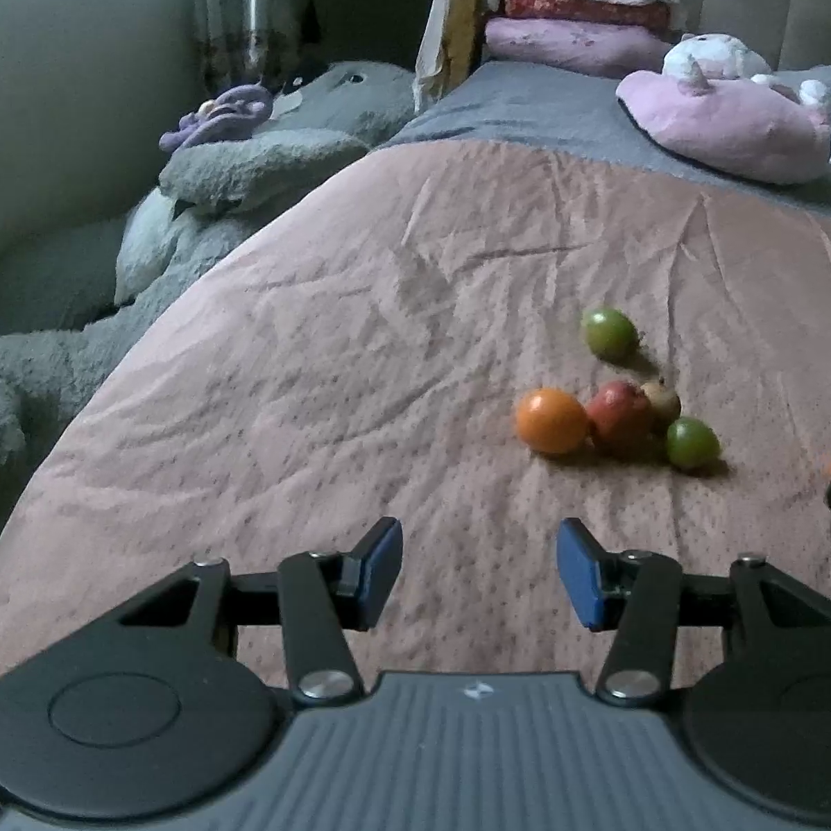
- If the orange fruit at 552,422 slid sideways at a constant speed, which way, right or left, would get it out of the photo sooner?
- right
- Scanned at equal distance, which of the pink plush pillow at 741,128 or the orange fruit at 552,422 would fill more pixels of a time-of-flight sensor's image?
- the pink plush pillow
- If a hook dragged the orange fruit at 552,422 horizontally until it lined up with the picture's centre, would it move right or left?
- left
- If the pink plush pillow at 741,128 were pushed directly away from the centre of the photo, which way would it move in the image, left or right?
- right
